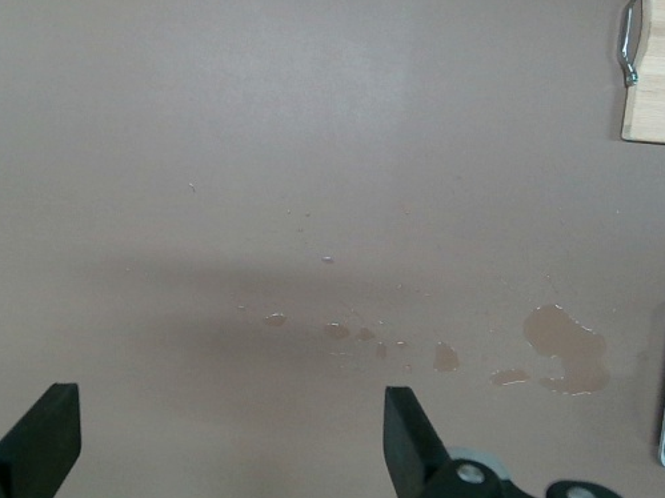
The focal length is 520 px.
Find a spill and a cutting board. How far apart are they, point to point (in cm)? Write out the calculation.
Spill: pixel (553, 333), depth ≈ 60.5 cm
Cutting board: pixel (657, 97), depth ≈ 56.9 cm
Difference across the image ≈ 28.8 cm
Depth difference = 60.5 − 56.9 = 3.6 cm
Straight-line distance = √(difference across the image² + depth difference²) = √(28.8² + 3.6²) = 29.0 cm
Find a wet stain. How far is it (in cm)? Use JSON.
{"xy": [504, 377], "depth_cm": 61.2}
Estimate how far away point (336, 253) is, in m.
0.606
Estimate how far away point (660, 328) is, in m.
0.599
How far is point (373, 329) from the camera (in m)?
0.613
